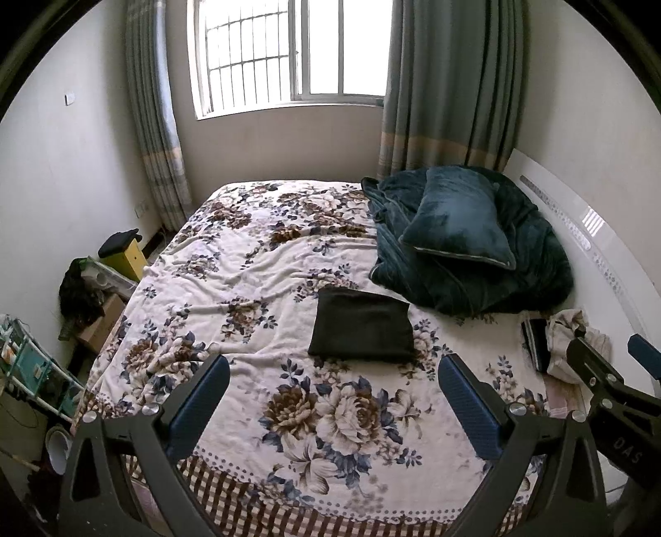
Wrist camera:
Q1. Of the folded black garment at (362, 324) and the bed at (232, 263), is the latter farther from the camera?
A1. yes

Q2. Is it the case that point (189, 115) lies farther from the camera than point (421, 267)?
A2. yes

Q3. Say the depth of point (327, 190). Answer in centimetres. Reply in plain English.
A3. The distance between the lens and point (327, 190) is 128.0 centimetres.

